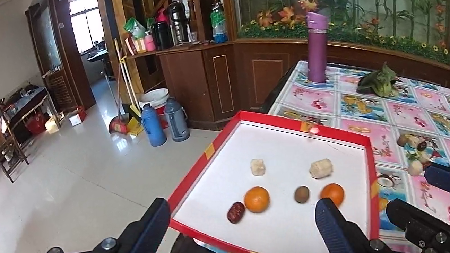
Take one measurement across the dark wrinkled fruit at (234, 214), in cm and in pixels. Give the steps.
Physical span ~ 2.7 cm
Endpoints: (231, 222), (241, 202)
Span in the image = sqrt((241 - 231)**2 + (222 - 202)**2) = 22 px
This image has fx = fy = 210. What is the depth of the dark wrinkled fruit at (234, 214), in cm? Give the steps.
Distance = focal length * physical span / span in the image = 210 * 2.7 / 22 = 25.8 cm
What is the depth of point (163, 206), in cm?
10.1
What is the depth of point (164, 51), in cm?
147.4
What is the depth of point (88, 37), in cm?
354.3
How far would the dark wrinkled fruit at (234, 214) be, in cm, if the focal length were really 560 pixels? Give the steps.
Distance = focal length * physical span / span in the image = 560 * 2.7 / 22 = 68.7 cm
